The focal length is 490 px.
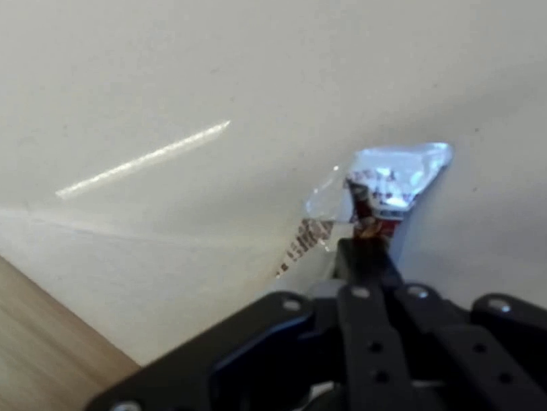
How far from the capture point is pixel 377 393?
0.271 ft

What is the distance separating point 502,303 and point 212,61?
0.117 metres

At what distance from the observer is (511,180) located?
17.8 cm

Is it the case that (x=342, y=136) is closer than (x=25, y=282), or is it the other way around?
(x=342, y=136)

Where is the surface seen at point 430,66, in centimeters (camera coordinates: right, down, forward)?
(5.2, -4.6, 16.6)

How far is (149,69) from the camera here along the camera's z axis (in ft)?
0.563

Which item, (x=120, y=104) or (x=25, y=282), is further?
(x=25, y=282)

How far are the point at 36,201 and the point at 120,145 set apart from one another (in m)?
0.042

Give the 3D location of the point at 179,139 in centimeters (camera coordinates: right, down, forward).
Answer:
(-3.4, -2.4, 18.0)

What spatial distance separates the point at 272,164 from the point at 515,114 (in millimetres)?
85

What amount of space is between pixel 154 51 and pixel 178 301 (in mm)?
98

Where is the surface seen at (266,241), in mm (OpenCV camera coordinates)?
(-3, 14, 192)

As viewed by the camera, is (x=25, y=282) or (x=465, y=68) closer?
(x=465, y=68)

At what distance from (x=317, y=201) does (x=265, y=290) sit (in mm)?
43

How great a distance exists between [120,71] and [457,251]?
14.0cm

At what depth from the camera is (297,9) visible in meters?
0.162

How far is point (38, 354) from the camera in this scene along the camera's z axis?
0.181 meters

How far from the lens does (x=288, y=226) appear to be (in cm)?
18.9

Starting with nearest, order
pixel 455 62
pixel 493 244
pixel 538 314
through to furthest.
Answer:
pixel 538 314 → pixel 455 62 → pixel 493 244

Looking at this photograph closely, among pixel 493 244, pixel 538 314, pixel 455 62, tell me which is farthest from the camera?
pixel 493 244

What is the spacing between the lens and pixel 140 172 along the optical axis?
18.5 cm

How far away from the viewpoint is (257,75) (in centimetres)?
17.0

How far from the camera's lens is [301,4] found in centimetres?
16.2
